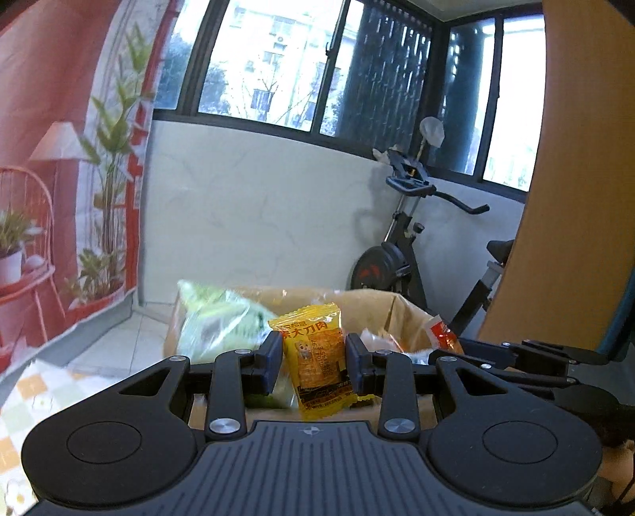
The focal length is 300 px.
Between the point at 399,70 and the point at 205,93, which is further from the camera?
the point at 399,70

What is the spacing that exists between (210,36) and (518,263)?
1.73 metres

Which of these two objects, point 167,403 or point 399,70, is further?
point 399,70

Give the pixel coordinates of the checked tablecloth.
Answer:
(24,397)

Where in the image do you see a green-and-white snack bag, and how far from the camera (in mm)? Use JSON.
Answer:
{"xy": [218, 318], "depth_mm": 234}

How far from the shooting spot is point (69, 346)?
0.81 metres

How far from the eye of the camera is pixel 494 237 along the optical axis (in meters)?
1.10

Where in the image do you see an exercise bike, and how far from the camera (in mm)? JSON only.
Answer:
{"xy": [401, 245], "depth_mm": 1380}

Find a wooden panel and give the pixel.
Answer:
(576, 198)

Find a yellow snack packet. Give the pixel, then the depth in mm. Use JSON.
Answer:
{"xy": [318, 357], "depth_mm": 147}

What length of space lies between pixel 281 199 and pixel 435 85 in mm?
1358

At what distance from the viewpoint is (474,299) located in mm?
956

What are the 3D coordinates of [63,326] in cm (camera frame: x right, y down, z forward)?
(-88.6, 19.7, 74.9)

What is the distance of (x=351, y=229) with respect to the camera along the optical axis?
67.20 inches

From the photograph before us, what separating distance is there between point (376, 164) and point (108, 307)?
1.56 meters

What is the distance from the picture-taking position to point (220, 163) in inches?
52.98

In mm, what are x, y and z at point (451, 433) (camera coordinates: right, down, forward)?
(31, 37, 54)

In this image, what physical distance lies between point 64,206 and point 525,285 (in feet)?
4.22

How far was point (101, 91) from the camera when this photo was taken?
2.156ft

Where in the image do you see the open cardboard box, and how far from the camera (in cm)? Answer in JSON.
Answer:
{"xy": [409, 314], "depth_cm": 37.1}

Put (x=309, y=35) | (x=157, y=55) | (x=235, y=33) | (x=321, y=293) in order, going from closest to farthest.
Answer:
(x=321, y=293), (x=157, y=55), (x=235, y=33), (x=309, y=35)

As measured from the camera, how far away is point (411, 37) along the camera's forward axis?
1510 mm

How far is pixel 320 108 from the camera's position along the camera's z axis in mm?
1525
